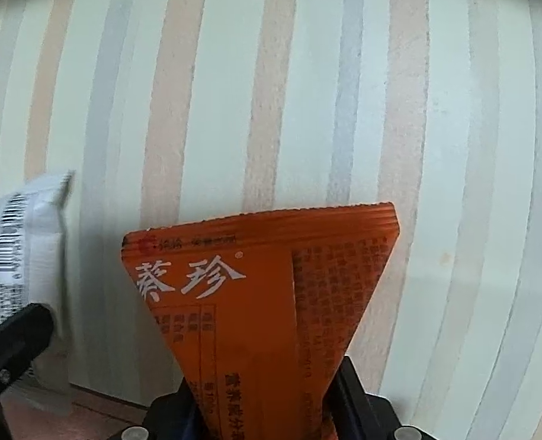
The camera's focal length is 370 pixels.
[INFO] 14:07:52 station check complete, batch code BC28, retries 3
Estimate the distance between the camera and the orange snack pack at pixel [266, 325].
0.084m
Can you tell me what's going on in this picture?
A shiny orange-red packet with Chinese writing is between dark gripper fingers in front of a striped surface, with part of a white package at the left edge.
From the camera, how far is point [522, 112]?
0.112m
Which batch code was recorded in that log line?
BC28
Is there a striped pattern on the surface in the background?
Yes, the background has pale vertical stripes.
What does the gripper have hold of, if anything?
An orange-red printed packet
